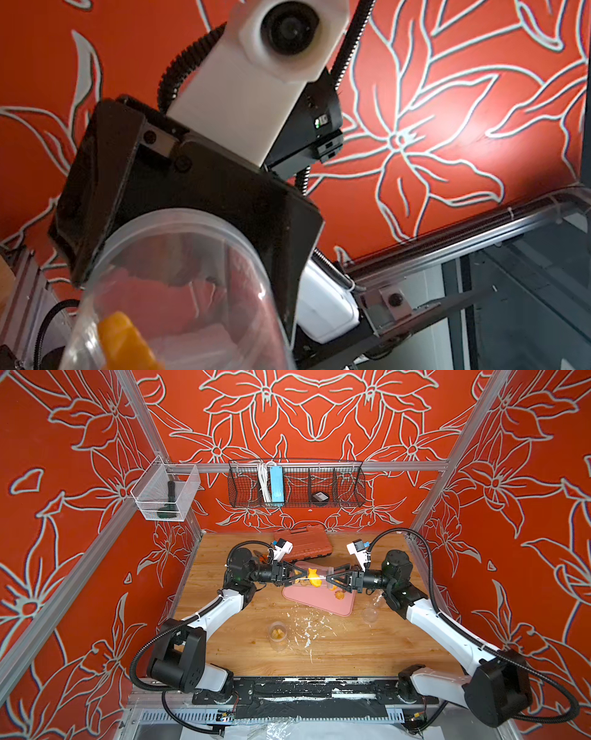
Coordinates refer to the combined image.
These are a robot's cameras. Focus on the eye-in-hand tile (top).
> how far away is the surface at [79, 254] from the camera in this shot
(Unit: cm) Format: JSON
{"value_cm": 17.8}
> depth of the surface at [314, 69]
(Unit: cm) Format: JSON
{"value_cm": 22.3}
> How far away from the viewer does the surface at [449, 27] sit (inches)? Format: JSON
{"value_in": 30.4}
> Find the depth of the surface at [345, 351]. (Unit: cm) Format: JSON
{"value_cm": 54.3}
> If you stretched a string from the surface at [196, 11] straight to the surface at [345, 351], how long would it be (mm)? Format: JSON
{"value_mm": 454}
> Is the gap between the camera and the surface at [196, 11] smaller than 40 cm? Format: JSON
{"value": false}
